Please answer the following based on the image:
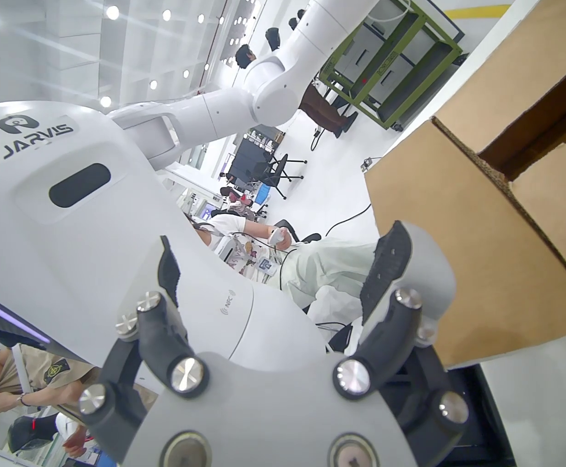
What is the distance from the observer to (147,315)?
73 mm

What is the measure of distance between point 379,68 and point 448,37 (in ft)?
1.397

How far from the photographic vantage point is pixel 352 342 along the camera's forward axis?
2.568 ft

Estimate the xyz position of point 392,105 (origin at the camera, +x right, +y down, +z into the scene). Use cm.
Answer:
(85.0, -99.9, 164.2)

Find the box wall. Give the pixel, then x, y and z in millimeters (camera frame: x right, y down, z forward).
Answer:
(451, 248), at (151, 14, 194)

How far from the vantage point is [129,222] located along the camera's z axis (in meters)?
0.245

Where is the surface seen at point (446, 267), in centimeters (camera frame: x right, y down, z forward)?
(5.8, 1.2, 7.8)

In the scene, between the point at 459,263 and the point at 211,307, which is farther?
the point at 211,307

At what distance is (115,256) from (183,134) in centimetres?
28.3

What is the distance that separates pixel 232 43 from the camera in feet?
15.310

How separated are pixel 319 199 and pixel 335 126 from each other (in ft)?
3.654

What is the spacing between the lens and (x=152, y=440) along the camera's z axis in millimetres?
46

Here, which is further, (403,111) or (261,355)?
(403,111)

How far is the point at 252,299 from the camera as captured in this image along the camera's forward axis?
0.346 metres

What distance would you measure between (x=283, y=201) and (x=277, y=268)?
2.966m

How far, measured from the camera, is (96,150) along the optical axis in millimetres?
225

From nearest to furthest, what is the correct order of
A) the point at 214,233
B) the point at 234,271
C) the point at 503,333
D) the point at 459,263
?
1. the point at 503,333
2. the point at 459,263
3. the point at 234,271
4. the point at 214,233

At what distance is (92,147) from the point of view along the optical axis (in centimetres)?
22.2
